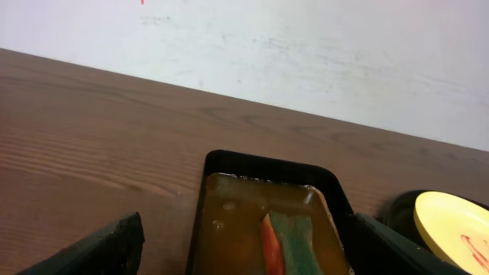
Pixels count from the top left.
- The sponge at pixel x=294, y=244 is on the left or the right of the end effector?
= right
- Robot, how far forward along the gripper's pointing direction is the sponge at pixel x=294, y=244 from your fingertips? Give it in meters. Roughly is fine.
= 0.10
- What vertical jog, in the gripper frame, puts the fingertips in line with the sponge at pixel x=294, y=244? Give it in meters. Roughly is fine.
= 0.13 down
